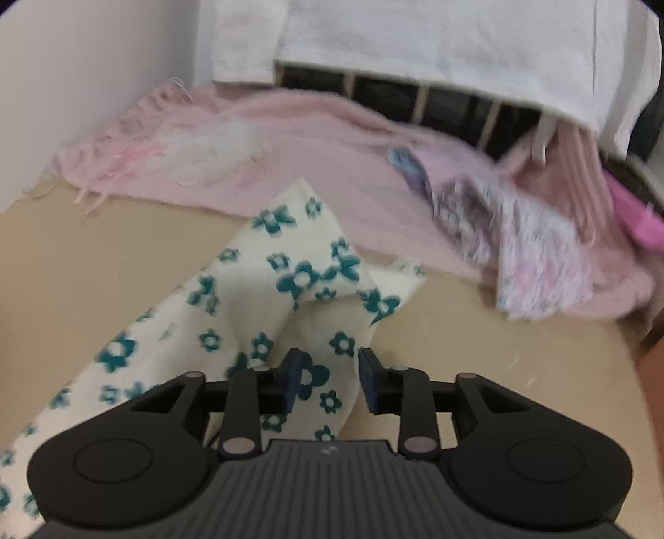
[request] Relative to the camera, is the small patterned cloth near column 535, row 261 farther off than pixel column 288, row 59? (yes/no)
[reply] no
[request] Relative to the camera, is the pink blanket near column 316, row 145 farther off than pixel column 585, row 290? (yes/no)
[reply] yes
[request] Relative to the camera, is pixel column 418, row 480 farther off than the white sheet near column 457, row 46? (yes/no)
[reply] no
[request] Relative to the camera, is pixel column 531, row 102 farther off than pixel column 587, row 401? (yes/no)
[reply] yes
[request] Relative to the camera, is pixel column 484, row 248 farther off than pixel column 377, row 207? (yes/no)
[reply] no
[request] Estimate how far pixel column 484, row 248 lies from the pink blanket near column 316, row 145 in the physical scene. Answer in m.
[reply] 0.273
